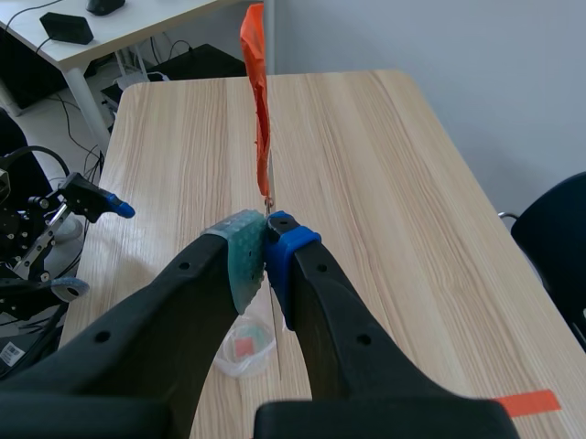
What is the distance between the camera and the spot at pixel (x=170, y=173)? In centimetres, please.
57.7 centimetres
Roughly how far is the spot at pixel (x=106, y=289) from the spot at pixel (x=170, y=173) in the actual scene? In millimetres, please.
210 millimetres
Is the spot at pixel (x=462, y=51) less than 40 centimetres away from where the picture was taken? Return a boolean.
False
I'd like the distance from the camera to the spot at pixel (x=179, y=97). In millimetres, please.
702 millimetres
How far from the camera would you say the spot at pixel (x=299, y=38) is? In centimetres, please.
125.0 centimetres
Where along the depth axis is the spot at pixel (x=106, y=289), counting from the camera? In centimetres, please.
44.9 centimetres
